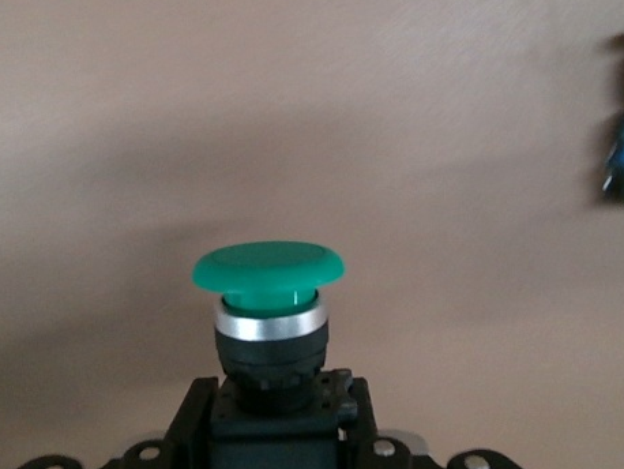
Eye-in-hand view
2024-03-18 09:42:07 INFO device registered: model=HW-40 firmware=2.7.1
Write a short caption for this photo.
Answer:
Green push button on a black mount
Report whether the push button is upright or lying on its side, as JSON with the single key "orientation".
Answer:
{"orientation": "upright"}
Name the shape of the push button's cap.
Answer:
Round, flattened mushroom shape
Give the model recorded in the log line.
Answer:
HW-40
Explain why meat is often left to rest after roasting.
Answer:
Resting lets the juices settle back through the meat, so less runs out when it is carved.
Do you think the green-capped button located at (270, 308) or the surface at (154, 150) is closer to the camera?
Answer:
green-capped button located at (270, 308)
